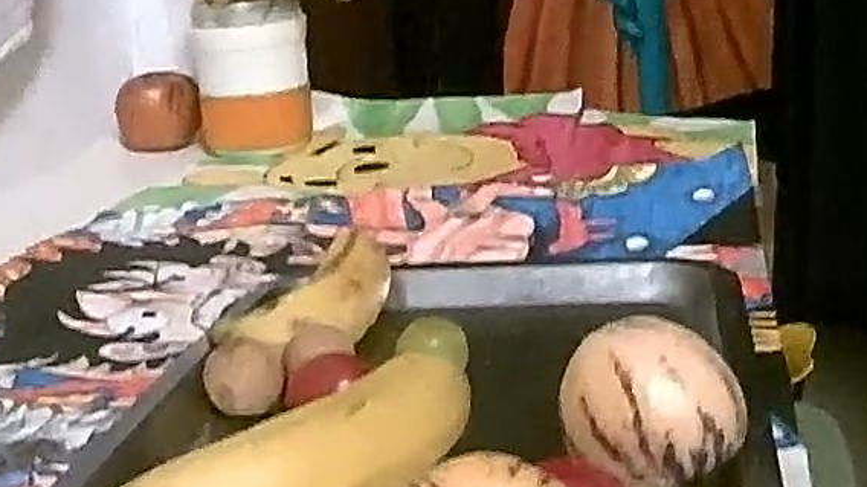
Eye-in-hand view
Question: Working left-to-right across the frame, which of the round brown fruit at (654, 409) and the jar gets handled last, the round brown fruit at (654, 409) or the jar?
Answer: The round brown fruit.

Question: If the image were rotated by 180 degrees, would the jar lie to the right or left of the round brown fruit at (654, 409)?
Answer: Right.

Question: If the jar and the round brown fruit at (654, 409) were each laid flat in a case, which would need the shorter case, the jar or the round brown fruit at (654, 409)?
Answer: The round brown fruit.

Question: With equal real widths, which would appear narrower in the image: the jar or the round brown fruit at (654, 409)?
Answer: The jar.

